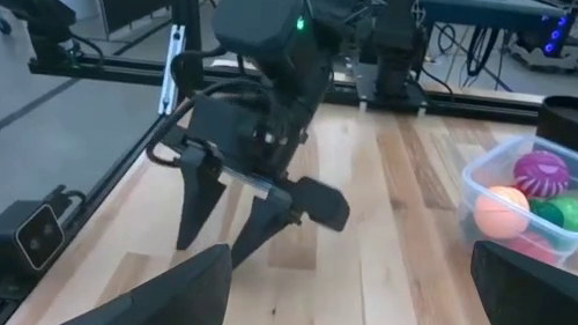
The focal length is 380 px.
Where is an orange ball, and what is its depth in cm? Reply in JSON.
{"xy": [502, 222], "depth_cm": 34.2}
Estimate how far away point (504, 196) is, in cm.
35.8
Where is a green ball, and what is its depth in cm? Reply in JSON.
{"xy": [571, 206], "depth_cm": 39.9}
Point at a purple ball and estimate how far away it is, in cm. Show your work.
Position in the image: (540, 168)
Endpoints: (541, 150), (541, 197)
Span in the image = 197 - 150 = 47 px
Actual span: about 5.4 cm
Distance = focal length * actual span / span in the image = 380 * 5.4 / 47 = 43.7 cm
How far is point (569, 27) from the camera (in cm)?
408.8
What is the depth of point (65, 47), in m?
0.666
